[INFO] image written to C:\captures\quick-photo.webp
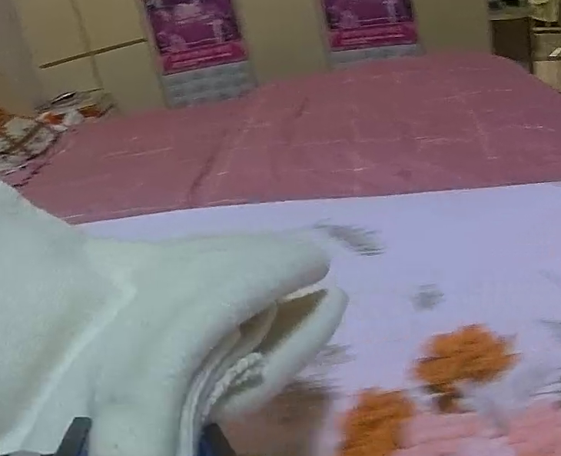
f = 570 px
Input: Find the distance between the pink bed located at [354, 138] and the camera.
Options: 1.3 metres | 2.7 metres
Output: 1.3 metres
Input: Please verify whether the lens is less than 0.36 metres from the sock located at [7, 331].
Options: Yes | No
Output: Yes
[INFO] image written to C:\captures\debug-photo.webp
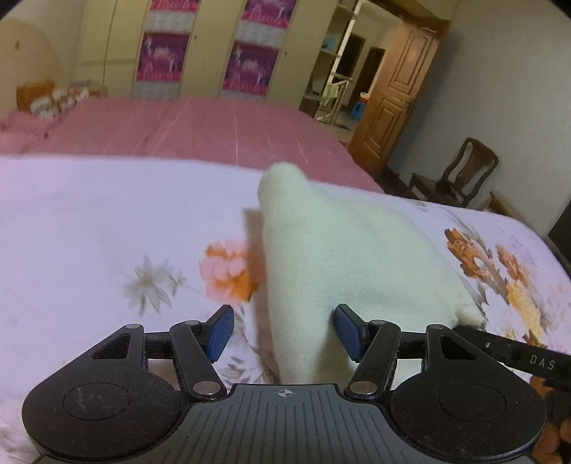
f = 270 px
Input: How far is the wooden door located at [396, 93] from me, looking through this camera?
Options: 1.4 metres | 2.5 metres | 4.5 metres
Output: 2.5 metres
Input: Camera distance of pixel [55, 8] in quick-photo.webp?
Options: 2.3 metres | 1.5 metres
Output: 2.3 metres
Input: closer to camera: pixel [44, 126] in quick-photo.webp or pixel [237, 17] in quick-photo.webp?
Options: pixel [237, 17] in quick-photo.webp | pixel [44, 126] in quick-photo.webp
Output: pixel [44, 126] in quick-photo.webp
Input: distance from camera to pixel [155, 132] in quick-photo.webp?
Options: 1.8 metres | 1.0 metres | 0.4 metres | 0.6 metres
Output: 1.8 metres
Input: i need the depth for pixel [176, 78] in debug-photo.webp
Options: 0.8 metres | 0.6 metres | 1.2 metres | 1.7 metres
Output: 1.7 metres
